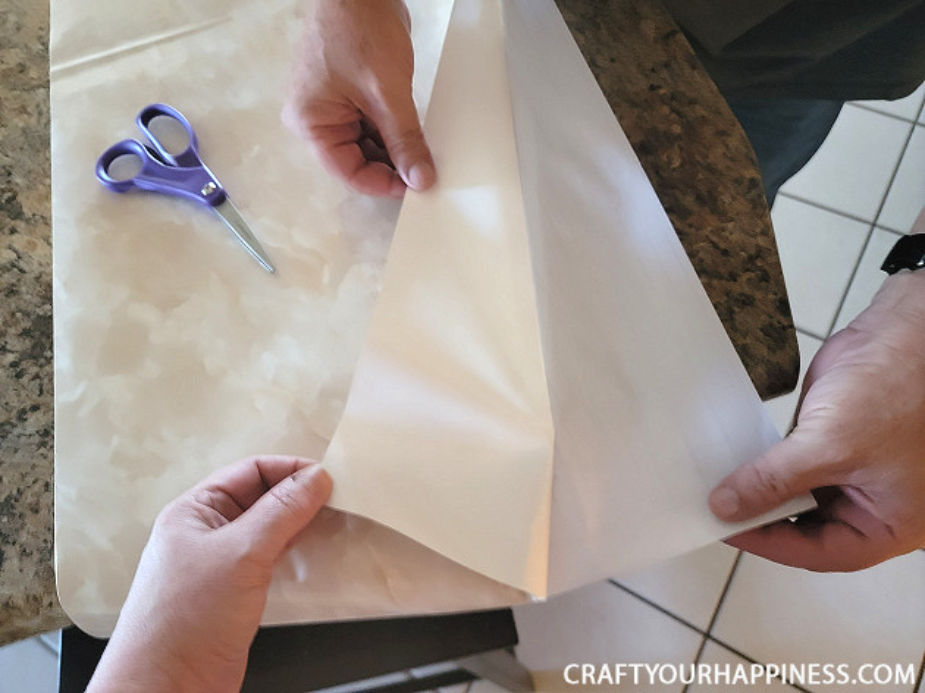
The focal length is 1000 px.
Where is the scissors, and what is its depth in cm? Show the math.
Pixel: (176, 173)
Endpoints: (124, 140), (275, 267)
Apparent span = √((275 − 124)² + (267 − 140)²) = 197 px
Actual span ≈ 12.9 cm
Distance = focal length × actual span ÷ apparent span = 1000 × 12.9 ÷ 197 = 65.5 cm
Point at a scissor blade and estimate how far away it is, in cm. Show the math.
Pixel: (242, 232)
Endpoints: (220, 203), (272, 272)
Apparent span = √((272 − 220)² + (272 − 203)²) = 86 px
Actual span ≈ 5.5 cm
Distance = focal length × actual span ÷ apparent span = 1000 × 5.5 ÷ 86 = 64.0 cm
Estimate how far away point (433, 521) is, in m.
0.541
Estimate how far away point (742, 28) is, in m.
0.675
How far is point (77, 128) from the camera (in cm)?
67.4
